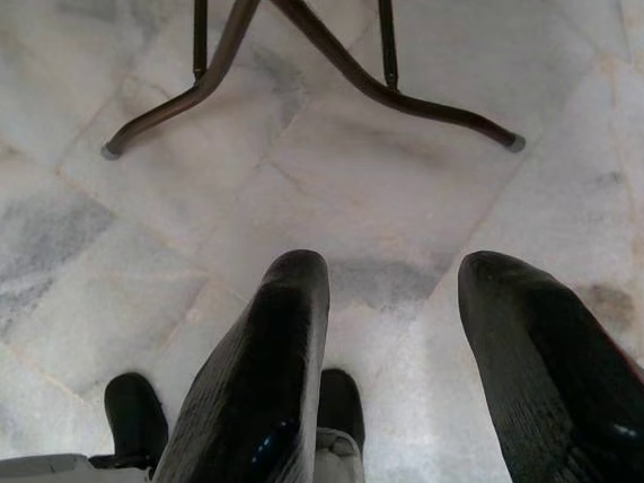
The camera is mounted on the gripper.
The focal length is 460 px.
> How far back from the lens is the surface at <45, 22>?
32.3 inches
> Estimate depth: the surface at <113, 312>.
27.1 inches
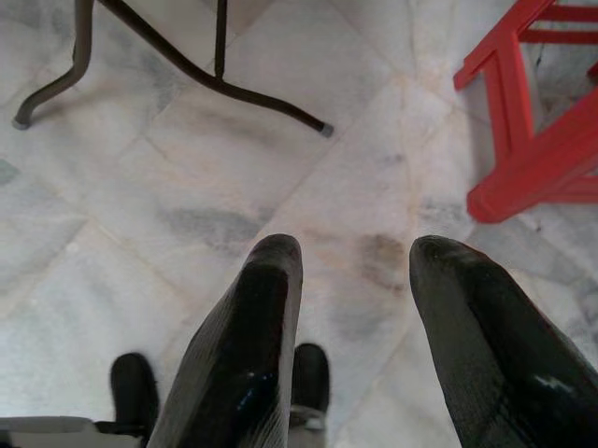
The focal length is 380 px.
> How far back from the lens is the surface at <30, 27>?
34.5 inches
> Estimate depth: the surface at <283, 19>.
34.7 inches
